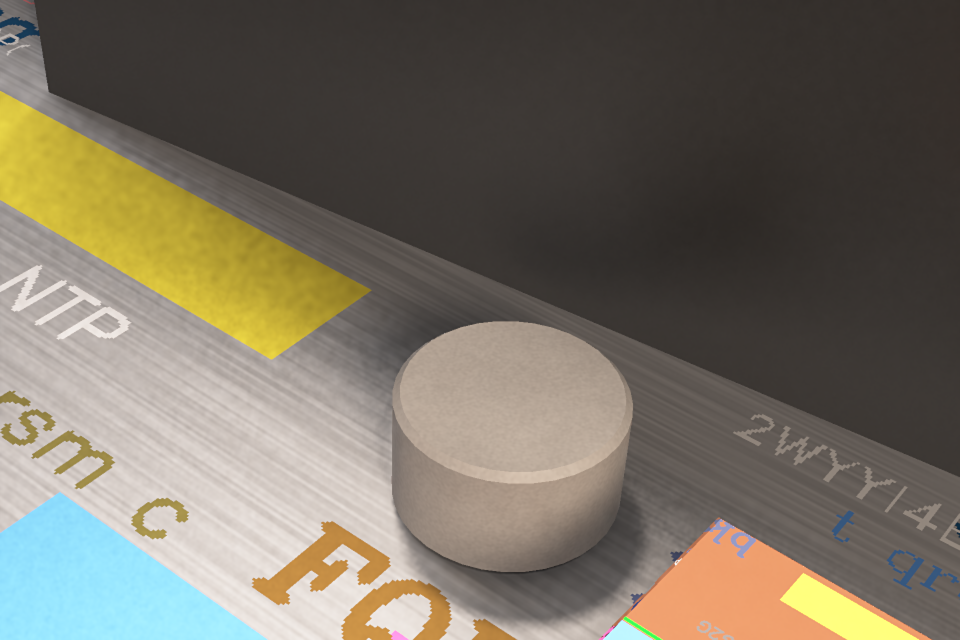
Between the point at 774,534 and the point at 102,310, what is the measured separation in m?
0.145

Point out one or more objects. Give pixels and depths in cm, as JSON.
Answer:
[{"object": "cylinder", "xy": [509, 445], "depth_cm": 25.0}]

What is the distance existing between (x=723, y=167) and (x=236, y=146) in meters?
0.127

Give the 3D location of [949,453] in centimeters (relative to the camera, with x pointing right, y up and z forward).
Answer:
(8.9, -2.5, 28.3)

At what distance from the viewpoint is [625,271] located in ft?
0.997

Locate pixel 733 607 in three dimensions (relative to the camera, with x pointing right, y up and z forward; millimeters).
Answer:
(36, -40, 208)

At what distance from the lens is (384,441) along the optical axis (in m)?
0.285

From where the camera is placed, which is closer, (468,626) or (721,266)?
(468,626)

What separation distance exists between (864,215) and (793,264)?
19 millimetres

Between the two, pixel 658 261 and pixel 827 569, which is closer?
pixel 827 569

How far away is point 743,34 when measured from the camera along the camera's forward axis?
260 mm

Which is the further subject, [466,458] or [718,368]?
[718,368]

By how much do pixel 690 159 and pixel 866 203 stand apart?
35mm

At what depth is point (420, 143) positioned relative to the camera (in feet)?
1.040

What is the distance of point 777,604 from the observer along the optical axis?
0.209 metres

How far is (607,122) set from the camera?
0.287 meters

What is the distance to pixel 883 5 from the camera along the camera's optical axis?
0.243 metres

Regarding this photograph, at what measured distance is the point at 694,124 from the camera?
276 millimetres
